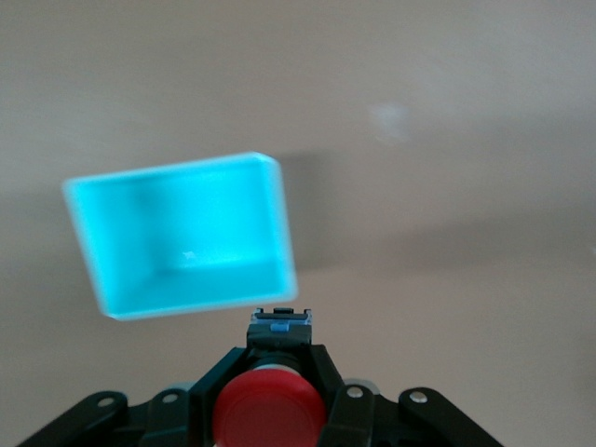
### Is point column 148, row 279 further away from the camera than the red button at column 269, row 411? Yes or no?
Yes.

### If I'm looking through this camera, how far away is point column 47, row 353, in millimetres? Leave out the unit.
359

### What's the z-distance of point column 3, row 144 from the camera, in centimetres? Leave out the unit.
30.9

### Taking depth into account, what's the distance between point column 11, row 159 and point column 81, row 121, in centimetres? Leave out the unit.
7.3

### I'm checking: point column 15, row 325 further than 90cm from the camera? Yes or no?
No.

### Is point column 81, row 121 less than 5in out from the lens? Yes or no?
No.

